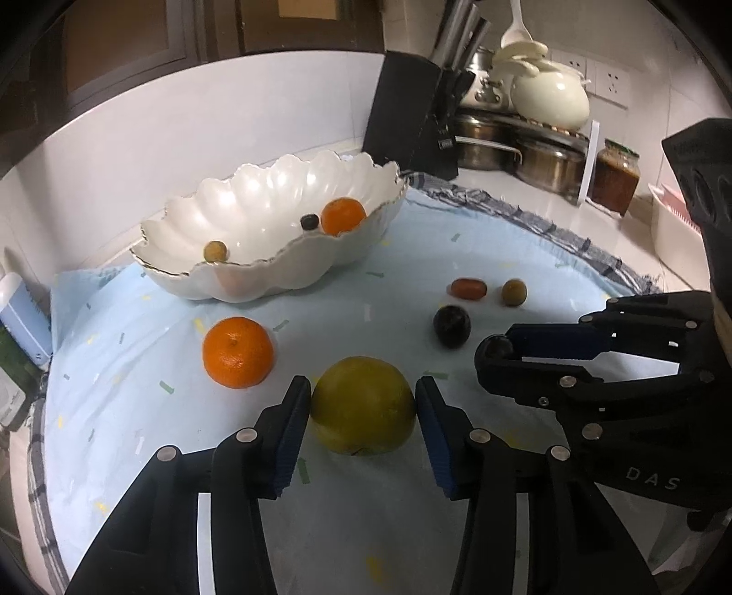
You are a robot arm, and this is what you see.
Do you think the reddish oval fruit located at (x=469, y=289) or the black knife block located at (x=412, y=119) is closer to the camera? reddish oval fruit
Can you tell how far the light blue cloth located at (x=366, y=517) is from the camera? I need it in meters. 0.109
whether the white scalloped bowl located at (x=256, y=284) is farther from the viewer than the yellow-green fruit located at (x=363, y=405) Yep.
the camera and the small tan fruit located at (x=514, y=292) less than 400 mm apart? Yep.
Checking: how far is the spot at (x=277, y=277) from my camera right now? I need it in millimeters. 180
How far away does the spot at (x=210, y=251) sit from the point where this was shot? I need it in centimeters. 25.0
